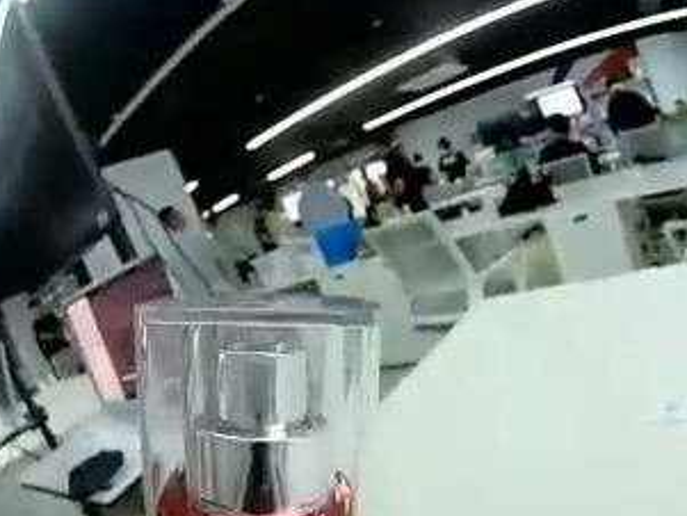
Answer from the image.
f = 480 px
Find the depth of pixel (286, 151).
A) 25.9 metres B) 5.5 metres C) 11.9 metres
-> B)
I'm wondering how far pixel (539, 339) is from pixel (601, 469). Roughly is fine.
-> 0.4 metres
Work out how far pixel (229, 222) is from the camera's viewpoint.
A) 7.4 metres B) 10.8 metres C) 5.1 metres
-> C)
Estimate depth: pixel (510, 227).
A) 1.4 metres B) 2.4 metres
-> B)
